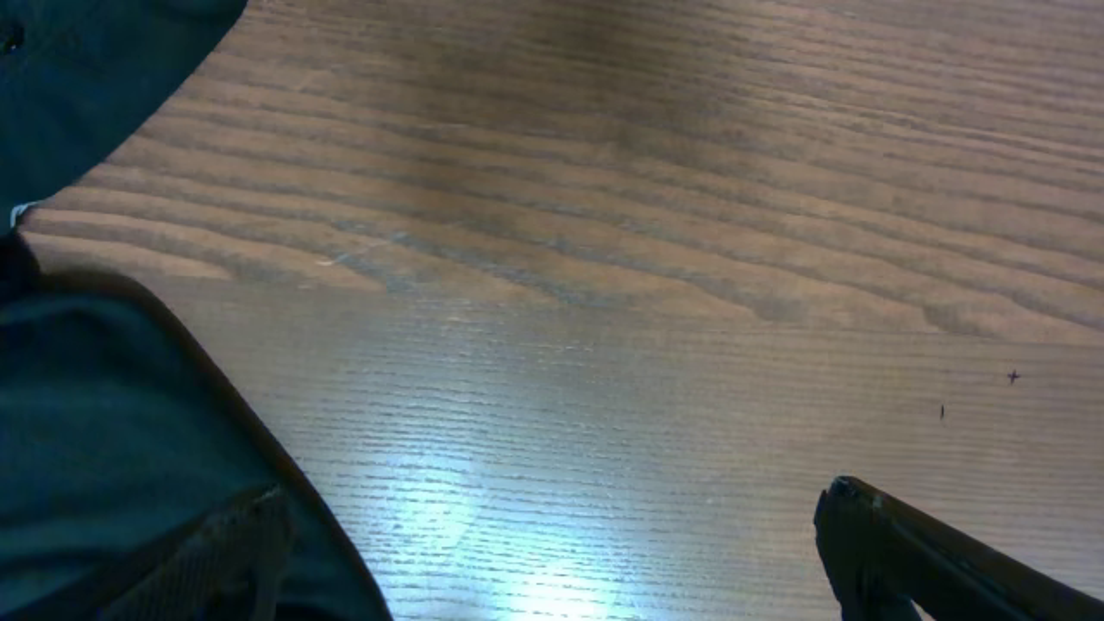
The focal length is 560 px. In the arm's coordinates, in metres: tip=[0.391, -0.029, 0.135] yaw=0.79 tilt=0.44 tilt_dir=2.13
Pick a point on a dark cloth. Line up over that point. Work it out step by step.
Dark cloth: pixel (97, 54)
Spot straight below the gripper: (517, 379)
Error right in the image ≈ -0.159 m
Error up in the image ≈ 0.124 m
Image right, in the arm's axes = (cos(yaw), sin(yaw)) = (cos(0.79), sin(0.79)) = (0.704, 0.710)
Image up, in the arm's axes = (-sin(yaw), cos(yaw)) = (-0.710, 0.704)
Move = error right × image right + error up × image up = -0.159 × (0.704, 0.710) + 0.124 × (-0.710, 0.704) = (-0.200, -0.026) m
Target = tip + move = (0.391, -0.029) + (-0.200, -0.026) = (0.191, -0.055) m
Length of the move = √((-0.200)² + (-0.026)²) = 0.202 m
Lined up already (within 0.02 m)? 0.202 ≥ 0.02, so no
